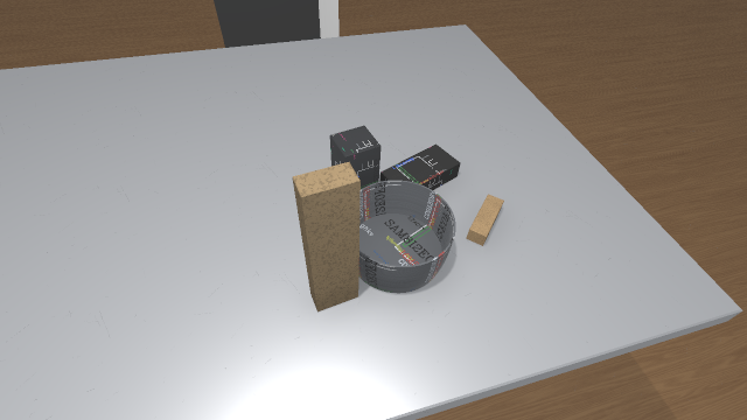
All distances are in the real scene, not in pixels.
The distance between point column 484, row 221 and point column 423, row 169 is 109 millimeters.
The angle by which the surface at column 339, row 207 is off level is 90°.
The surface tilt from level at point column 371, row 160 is 90°.
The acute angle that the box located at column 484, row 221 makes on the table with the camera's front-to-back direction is 27°.
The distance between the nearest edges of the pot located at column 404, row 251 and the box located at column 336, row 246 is 4 millimeters.
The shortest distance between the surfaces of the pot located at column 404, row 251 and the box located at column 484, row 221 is 33 millimeters.
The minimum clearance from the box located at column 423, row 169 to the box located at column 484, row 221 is 59 millimeters.
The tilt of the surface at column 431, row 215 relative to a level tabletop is 84°.
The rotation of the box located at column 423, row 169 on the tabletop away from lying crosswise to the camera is 37°.
